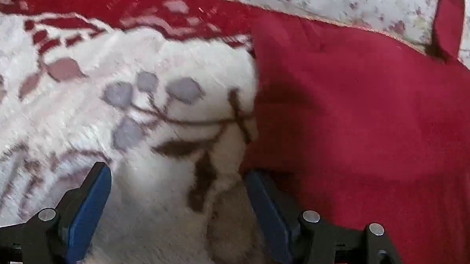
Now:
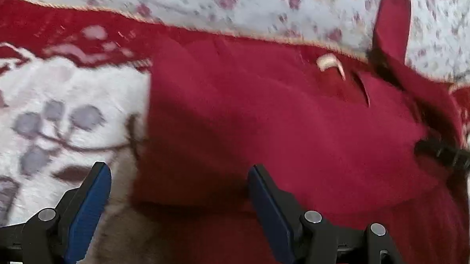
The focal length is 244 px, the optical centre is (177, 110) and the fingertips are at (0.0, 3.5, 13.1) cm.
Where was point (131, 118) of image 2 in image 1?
[231, 93]
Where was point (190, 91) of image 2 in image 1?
[291, 67]
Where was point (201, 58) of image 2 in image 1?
[293, 37]
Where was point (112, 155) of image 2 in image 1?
[217, 130]
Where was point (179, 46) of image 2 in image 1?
[278, 22]
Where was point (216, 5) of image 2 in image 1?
out of view
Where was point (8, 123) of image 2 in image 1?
[94, 93]
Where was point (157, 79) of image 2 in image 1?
[262, 53]
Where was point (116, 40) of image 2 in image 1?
[199, 16]
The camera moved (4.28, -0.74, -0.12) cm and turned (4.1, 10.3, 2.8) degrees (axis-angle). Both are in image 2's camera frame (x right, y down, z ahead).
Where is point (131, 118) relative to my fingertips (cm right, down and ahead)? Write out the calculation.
Match in image 1: (231, 93)
Lens distortion: small
With the camera's turn undone = (231, 93) rotated by (-4.1, -10.3, -2.8) degrees = (186, 109)
Disparity in x = 186 - 131 = 55 px
Pixels from centre = 186 - 177 = 9 px
Depth = (focal length * move right - pixels from centre * move ahead) / disparity = (244 * 4.28 - 9 * (-0.12)) / 55 = (1044.32 - (-1.08)) / 55 = 1045.4 / 55 = 19.0 cm
Right of the camera ~ -3.7 cm
Down from the camera ~ 0.7 cm
From the fingertips = (right, down, depth) - fingertips = (-3.7, 0.7, 19.0) - (0.0, 3.5, 13.1) = (-3.7, -2.8, 5.9) cm
Between the fingers? no
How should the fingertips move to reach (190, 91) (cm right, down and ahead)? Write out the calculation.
Match in image 1: (291, 67)
Lens distortion: too large to triangulate
Depth by eye ~ 17.1 cm
Right of the camera = (x - centre x) * depth / focal length = (190 - 177) * 17.1 / 244 = 0.9 cm
Down from the camera = (y - centre y) * depth / focal length = (91 - 110) * 17.1 / 244 = -1.3 cm
From the fingertips = (right, down, depth) - fingertips = (0.9, -1.3, 17.1) - (0.0, 3.5, 13.1) = (0.9, -4.8, 4.0) cm
Between the fingers? no
